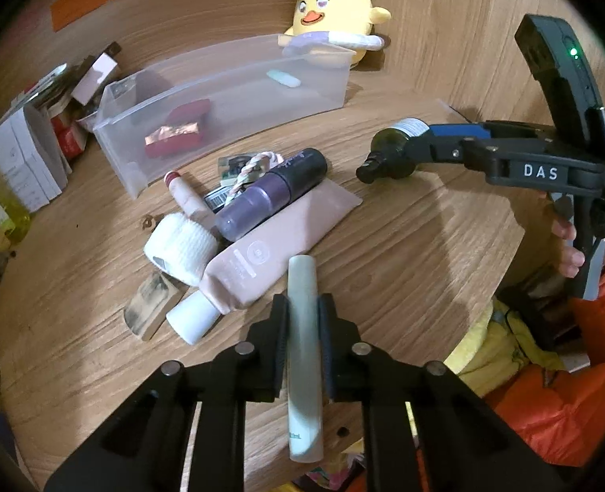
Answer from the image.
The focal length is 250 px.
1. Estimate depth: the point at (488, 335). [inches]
8.6 inches
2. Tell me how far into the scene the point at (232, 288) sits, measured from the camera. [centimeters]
12.2 centimeters
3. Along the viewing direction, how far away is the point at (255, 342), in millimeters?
84 millimeters
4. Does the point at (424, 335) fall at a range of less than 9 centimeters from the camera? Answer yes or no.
no
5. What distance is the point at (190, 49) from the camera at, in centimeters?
27.7 centimeters
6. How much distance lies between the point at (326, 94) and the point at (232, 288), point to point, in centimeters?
22.4 centimeters
